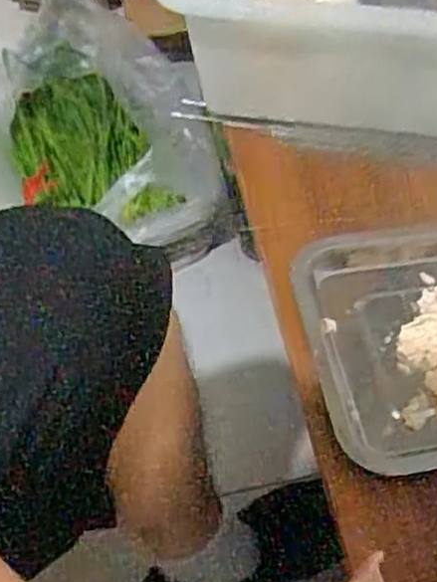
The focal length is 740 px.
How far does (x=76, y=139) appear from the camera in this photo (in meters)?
1.070

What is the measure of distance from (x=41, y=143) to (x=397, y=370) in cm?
72.6

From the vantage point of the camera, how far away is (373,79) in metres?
0.638

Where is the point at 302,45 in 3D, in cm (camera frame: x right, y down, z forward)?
(6.9, -19.4, 62.0)

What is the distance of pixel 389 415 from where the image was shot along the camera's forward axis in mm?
526

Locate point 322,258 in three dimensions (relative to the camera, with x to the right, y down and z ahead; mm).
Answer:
(85, -25, 600)

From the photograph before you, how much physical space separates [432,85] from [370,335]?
23.1 centimetres

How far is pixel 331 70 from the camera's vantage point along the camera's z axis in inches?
25.07

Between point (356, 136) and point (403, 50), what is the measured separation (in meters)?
0.103

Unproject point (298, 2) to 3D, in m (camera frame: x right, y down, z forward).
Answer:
(0.062, -0.212, 0.583)

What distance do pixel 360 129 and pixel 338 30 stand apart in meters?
0.109

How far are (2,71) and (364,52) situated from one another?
1.956 feet

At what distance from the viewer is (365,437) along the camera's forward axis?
514 millimetres

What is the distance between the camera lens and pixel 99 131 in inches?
41.05

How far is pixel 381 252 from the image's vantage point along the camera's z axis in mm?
601

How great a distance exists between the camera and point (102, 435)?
494 mm

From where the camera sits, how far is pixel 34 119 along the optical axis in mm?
1085

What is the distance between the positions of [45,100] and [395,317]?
655 millimetres
